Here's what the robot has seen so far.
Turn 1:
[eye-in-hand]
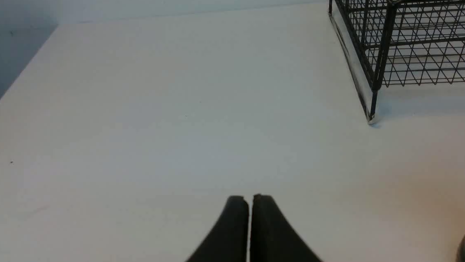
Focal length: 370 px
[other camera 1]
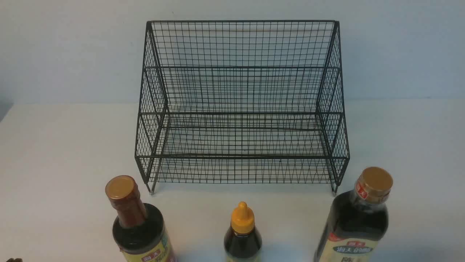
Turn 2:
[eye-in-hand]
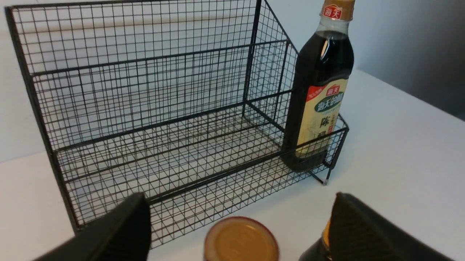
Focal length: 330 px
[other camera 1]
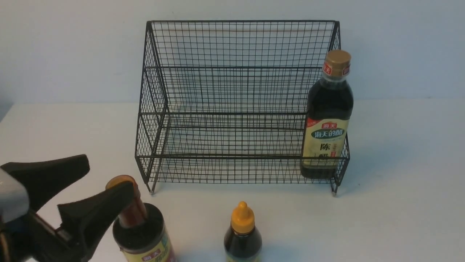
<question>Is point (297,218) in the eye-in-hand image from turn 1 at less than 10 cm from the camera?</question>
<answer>no</answer>
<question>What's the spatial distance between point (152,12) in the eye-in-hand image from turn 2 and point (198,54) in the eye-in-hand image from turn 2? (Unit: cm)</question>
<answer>about 11.6 cm</answer>
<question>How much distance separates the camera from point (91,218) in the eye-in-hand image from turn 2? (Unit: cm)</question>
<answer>about 45.6 cm</answer>
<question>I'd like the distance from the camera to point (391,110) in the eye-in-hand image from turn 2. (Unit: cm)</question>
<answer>about 84.9 cm</answer>
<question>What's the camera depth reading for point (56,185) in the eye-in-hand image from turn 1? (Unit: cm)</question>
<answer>about 35.6 cm</answer>
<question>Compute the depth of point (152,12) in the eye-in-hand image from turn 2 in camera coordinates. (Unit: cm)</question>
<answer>about 50.6 cm</answer>
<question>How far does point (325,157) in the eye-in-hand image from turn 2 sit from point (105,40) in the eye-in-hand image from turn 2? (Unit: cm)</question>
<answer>about 37.6 cm</answer>
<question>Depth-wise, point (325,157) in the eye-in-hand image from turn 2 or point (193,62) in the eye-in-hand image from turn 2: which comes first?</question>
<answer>point (325,157) in the eye-in-hand image from turn 2</answer>
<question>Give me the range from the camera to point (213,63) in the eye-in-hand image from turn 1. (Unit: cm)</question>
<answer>about 49.5 cm</answer>
